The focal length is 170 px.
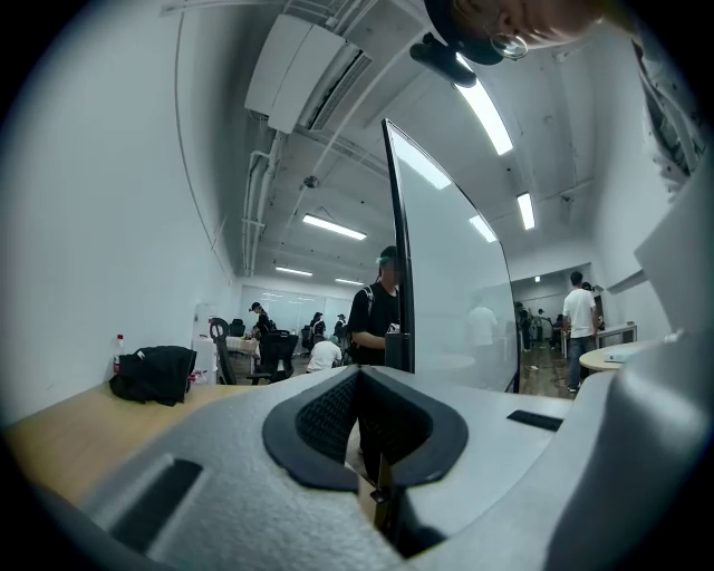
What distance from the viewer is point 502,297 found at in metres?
0.683

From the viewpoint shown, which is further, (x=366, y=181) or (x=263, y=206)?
(x=366, y=181)

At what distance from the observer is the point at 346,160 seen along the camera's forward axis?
225.2cm

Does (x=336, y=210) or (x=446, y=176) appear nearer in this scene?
(x=446, y=176)

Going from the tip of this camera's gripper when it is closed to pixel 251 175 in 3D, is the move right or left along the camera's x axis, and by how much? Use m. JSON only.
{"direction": "left", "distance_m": 1.229}

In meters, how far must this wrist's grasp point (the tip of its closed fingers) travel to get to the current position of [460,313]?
0.323

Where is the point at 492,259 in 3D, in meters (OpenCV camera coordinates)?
(0.663, -0.113, 0.685)

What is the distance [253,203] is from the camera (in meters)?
2.116

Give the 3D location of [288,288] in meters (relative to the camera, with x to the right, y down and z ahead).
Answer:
(-2.043, 0.176, 4.904)

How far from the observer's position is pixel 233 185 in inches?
82.92

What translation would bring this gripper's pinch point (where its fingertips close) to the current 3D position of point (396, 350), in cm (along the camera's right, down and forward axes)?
(4.7, 3.9, 10.6)

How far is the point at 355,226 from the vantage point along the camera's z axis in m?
4.027

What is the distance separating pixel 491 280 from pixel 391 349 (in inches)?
25.03

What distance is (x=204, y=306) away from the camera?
6.085 feet

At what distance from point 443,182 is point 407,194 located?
30.5cm

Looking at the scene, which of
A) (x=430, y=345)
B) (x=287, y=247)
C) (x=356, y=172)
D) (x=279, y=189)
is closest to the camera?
(x=430, y=345)

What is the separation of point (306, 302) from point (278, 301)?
83.0cm

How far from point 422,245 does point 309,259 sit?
5.219 metres

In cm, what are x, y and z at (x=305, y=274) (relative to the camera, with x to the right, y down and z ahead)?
(-158.7, -23.9, 514.7)

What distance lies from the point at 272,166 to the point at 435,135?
207.9 cm

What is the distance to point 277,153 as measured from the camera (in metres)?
1.543

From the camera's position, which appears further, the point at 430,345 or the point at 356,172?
the point at 356,172

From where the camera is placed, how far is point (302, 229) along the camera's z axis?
4.087 meters

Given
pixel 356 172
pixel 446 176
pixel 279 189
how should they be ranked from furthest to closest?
pixel 279 189, pixel 356 172, pixel 446 176

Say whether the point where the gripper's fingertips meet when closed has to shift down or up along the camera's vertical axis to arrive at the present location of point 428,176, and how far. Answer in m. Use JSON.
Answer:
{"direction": "up", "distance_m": 0.360}

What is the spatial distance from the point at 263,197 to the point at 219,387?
7.149 feet

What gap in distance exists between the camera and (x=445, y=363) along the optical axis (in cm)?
27.2
